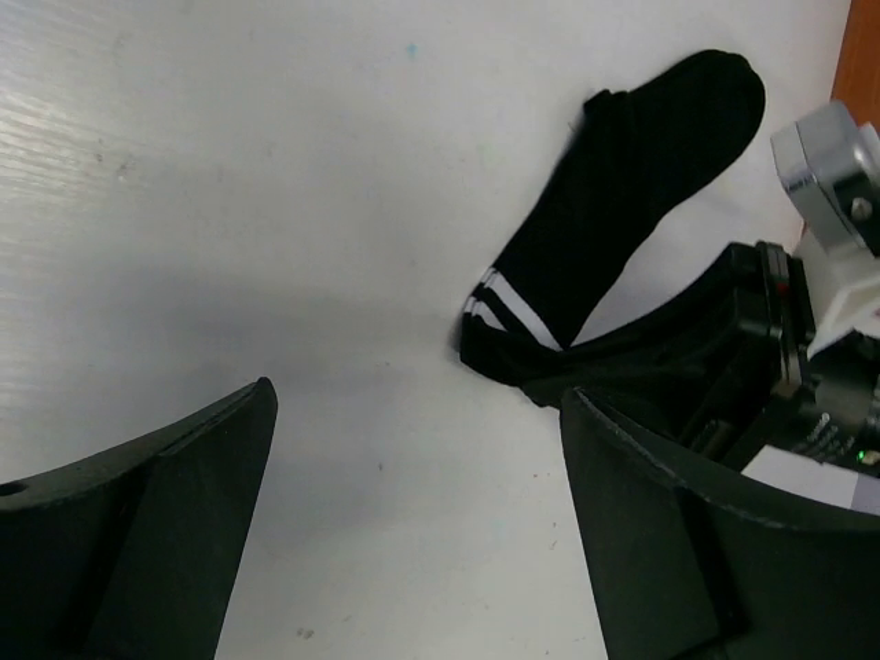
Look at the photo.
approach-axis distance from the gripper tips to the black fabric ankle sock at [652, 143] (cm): 21.2
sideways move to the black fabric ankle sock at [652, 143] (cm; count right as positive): 13.1
